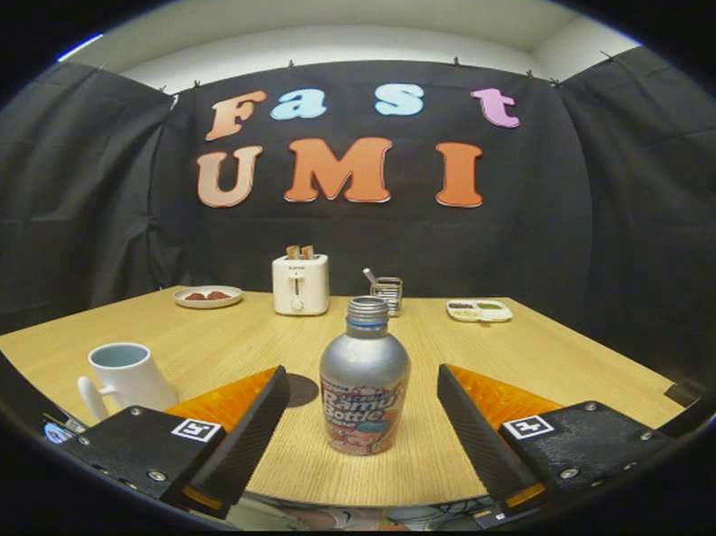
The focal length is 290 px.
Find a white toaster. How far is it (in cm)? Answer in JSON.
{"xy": [300, 283], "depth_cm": 61.9}
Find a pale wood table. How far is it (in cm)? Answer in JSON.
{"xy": [535, 356], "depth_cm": 38.0}
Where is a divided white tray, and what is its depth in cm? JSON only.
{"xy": [479, 310], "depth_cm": 60.6}
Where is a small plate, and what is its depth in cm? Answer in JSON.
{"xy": [208, 295], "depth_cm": 73.1}
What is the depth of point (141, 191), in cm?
82.9
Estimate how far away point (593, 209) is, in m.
0.741
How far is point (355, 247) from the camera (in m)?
0.896
